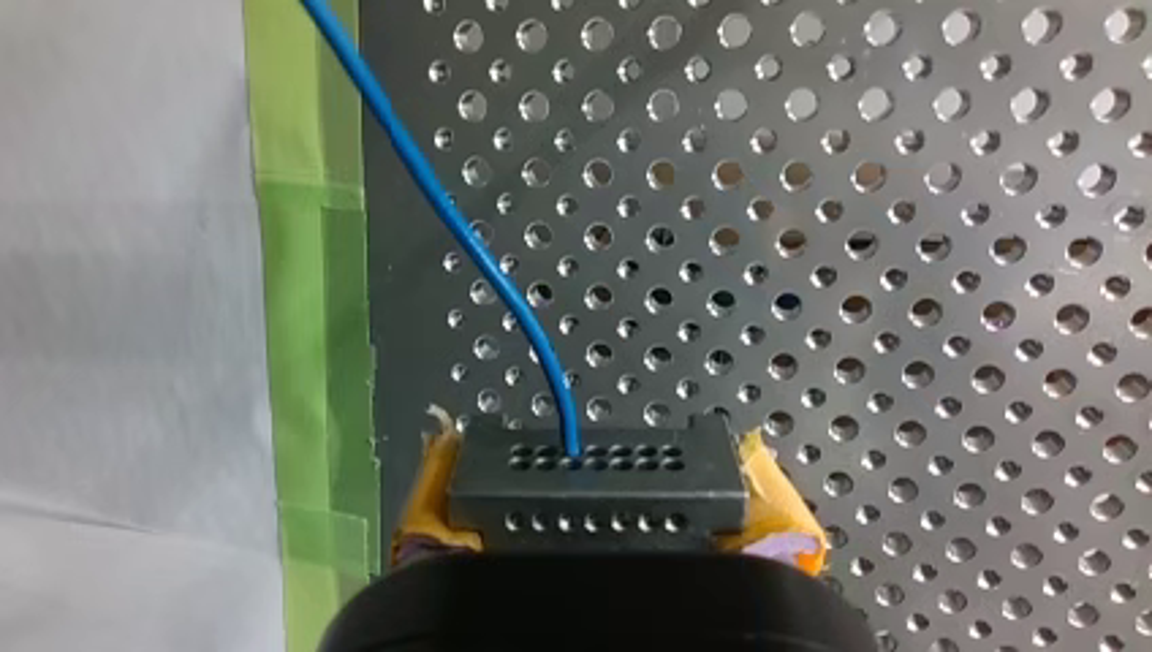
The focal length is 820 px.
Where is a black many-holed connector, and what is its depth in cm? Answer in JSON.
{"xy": [599, 476], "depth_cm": 11.4}
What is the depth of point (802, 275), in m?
0.252
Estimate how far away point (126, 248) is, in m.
0.309
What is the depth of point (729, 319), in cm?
26.1
